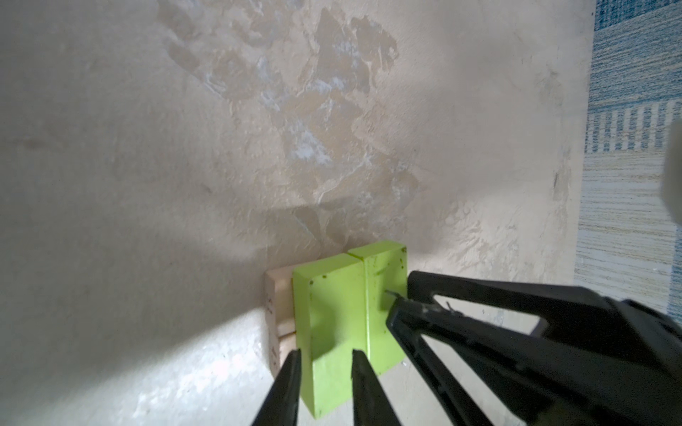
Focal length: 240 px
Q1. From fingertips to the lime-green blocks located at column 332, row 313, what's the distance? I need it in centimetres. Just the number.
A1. 1.2

